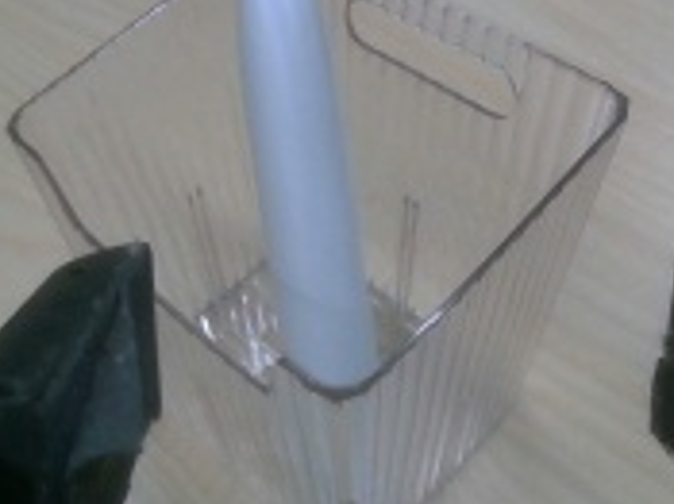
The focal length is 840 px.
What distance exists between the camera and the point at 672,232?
304 mm

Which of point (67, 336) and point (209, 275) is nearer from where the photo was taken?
point (67, 336)

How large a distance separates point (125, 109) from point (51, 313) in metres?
0.142

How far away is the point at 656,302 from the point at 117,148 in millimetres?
184

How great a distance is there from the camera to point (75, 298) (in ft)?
0.274

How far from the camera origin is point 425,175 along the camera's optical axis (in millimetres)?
234

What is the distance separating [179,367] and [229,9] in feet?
0.311

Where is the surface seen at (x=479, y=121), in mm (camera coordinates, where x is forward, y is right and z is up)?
(207, 35, 32)

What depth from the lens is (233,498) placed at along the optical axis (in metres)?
0.243

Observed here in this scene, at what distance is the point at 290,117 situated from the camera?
18.4 centimetres

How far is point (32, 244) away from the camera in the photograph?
307 mm

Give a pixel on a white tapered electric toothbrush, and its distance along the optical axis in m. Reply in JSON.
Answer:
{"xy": [298, 148], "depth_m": 0.183}

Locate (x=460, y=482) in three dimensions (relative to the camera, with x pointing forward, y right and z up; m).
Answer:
(0.245, 0.036, -0.067)

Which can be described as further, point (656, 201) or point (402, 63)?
point (656, 201)

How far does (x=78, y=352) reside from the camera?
7.4 centimetres

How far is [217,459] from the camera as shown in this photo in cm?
24.9

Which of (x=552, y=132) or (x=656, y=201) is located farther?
(x=656, y=201)

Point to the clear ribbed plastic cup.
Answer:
(483, 263)

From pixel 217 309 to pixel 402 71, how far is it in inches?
4.38
